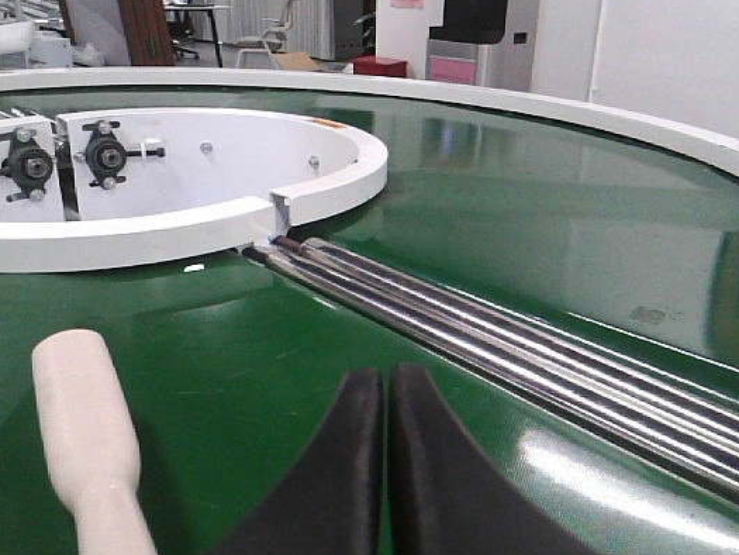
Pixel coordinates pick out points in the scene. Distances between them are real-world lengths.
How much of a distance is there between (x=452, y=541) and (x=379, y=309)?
0.498 metres

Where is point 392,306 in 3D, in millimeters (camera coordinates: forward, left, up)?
(578, -19, -24)

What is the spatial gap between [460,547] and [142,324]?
494mm

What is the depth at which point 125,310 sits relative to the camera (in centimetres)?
55.3

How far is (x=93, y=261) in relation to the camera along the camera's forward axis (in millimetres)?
606

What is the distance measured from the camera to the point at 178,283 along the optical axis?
23.66 inches

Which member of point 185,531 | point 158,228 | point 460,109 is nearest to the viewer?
point 185,531

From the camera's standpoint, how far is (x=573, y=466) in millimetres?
395

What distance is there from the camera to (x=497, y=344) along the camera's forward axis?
521 millimetres

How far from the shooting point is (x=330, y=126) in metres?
1.055

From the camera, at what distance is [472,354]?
0.508 m

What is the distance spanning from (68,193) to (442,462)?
110.1cm

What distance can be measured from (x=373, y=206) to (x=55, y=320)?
40.5 cm

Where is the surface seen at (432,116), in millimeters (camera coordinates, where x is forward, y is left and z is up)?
(1384, -128, 327)

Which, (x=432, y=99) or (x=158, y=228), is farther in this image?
(x=432, y=99)

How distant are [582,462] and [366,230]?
1.343 feet

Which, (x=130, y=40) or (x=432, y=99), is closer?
(x=432, y=99)

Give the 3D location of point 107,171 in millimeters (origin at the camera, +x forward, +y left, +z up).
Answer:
(1087, 408, 167)

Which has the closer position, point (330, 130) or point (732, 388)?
point (732, 388)

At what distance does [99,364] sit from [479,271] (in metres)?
0.377

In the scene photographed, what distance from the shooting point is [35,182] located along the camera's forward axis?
3.309ft

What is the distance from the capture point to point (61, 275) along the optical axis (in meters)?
0.604

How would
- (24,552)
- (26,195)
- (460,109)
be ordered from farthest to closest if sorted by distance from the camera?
(460,109) → (26,195) → (24,552)
